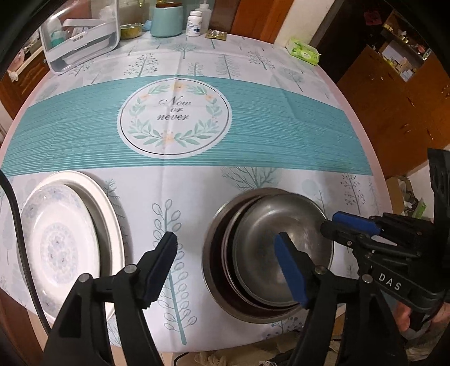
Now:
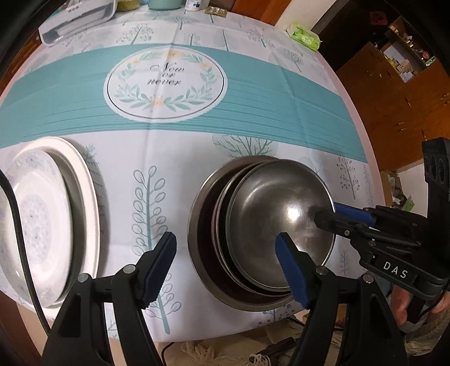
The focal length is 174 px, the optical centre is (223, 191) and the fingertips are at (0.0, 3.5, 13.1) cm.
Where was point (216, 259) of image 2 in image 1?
[226, 280]
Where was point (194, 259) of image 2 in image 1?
[208, 281]
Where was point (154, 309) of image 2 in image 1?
[172, 323]
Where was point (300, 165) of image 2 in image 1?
[301, 197]
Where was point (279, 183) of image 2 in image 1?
[282, 213]
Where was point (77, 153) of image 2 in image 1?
[98, 187]
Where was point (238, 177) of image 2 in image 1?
[246, 208]
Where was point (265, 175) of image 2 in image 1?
[269, 205]
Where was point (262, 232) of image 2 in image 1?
[267, 254]
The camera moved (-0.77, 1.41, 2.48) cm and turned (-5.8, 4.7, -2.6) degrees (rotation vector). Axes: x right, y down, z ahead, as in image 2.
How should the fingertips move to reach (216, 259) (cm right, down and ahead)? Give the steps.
Match in image 1: (226, 280)
Lens distortion: small
With the camera's turn undone = (226, 280) rotated by (5.8, -4.7, 2.6) degrees = (208, 259)
Disparity in x = 208 − 216 = -8 px, too small to triangulate
Depth by eye ≈ 12.7 cm
Right of the camera ≈ -0.6 cm
Down from the camera ≈ 5.3 cm
Offset = (right, down, depth) − fingertips = (-0.6, 5.3, 12.7) − (0.0, 3.5, 13.1) = (-0.6, 1.8, -0.4) cm
Between the fingers? maybe
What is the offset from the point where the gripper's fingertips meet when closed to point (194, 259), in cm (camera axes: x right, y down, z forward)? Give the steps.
Match in image 1: (208, 281)
Lens distortion: too large to triangulate
Depth by eye ≈ 12.6 cm
Right of the camera ≈ -2.3 cm
Down from the camera ≈ 5.3 cm
Offset = (right, down, depth) − fingertips = (-2.3, 5.3, 12.6) − (0.0, 3.5, 13.1) = (-2.3, 1.8, -0.5) cm
Between the fingers? maybe
